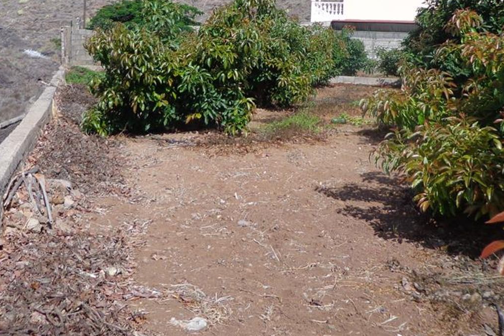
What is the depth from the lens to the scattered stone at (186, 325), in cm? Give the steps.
Edge pixels: (170, 323), (207, 321)
Physical span parallel to the image plane: about 22.5 cm
Apparent span = sqrt((207 - 170)^2 + (323 - 321)^2) = 37 px
Focal length: about 640 px
Distance = focal length * physical span / apparent span = 640 * 22.5 / 37 = 389.2 cm
